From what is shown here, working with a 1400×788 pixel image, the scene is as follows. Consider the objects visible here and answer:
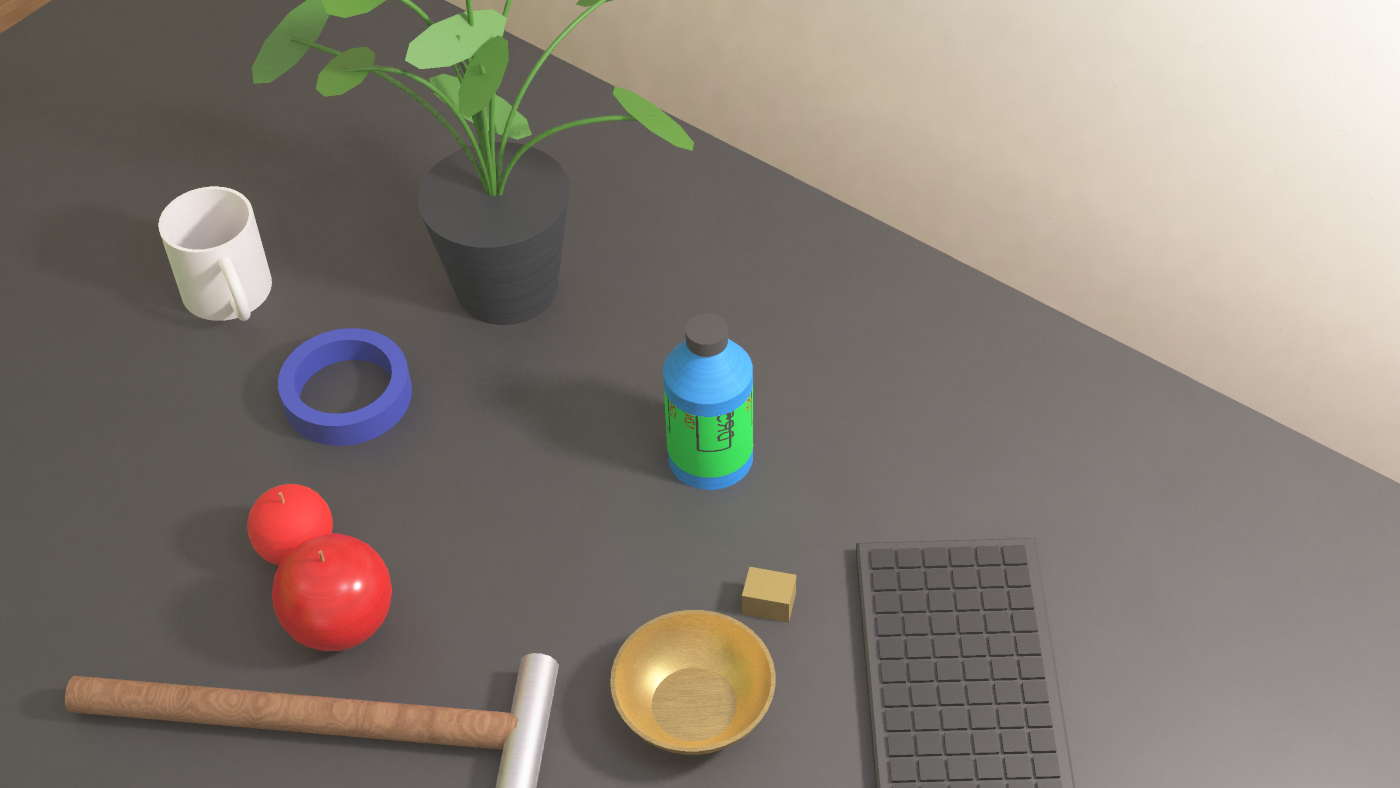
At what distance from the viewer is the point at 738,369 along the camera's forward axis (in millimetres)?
1388

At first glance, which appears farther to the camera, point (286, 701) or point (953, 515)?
point (953, 515)

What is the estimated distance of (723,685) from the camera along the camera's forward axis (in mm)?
1344

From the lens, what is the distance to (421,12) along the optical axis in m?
1.37

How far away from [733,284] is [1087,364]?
293 mm

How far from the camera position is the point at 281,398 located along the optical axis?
4.911ft

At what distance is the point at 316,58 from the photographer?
5.889ft

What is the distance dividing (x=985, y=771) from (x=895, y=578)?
0.534 feet

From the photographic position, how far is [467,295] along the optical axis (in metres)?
1.55

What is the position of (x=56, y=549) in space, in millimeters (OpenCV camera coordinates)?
(-476, 115, 1439)

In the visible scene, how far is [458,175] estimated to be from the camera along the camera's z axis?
1.53m

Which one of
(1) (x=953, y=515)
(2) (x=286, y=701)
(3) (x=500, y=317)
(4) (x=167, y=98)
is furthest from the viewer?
(4) (x=167, y=98)

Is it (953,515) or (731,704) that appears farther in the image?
(953,515)

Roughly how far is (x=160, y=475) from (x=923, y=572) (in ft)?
1.91

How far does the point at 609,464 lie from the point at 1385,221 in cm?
63.5

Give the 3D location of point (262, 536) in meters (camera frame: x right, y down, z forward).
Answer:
(-0.312, 0.102, 1.387)

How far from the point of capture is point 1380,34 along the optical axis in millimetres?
1415

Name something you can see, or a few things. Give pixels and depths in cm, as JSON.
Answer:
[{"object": "block", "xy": [769, 594], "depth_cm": 136.9}, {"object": "hammer", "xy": [346, 714], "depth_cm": 131.3}]
